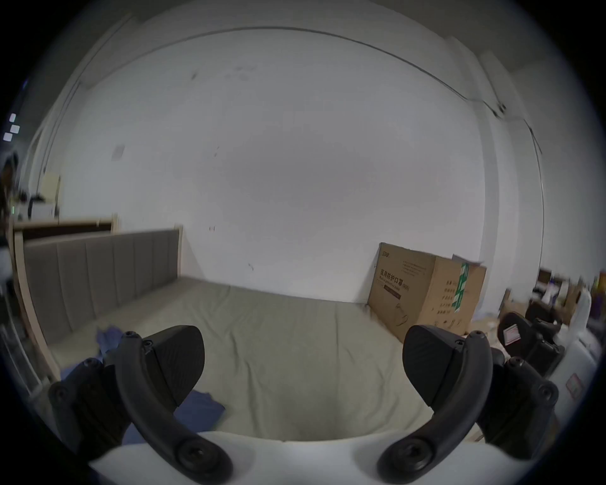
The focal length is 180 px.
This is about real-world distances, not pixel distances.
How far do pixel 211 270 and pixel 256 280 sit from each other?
1.154ft

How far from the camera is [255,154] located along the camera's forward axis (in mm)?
1165

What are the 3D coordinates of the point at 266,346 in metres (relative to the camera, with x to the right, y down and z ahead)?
(-0.149, 0.424, 0.650)

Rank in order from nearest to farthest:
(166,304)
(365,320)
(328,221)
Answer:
1. (166,304)
2. (365,320)
3. (328,221)

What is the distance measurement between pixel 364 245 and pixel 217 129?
1.453 m

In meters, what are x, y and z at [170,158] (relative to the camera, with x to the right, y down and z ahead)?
(-1.093, -0.693, 1.105)

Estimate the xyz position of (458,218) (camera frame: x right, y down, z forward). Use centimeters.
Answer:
(153.4, -24.4, 133.6)

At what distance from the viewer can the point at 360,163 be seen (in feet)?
4.006

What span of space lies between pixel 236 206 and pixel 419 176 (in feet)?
4.923

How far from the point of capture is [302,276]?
1.279 m

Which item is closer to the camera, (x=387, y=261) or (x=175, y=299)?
(x=175, y=299)

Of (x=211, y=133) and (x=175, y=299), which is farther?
(x=211, y=133)

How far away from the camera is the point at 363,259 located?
1.300 metres

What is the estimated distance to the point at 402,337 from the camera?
0.792 m

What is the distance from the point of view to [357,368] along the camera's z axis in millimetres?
577

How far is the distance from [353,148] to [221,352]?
1.475m

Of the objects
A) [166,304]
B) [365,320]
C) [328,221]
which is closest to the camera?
[166,304]

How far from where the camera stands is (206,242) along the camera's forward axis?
120.2 cm

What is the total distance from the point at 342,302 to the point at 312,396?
0.901m

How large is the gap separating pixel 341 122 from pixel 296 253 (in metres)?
1.072

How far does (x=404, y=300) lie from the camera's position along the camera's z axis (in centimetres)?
87.4

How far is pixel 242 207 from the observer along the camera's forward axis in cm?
120.0
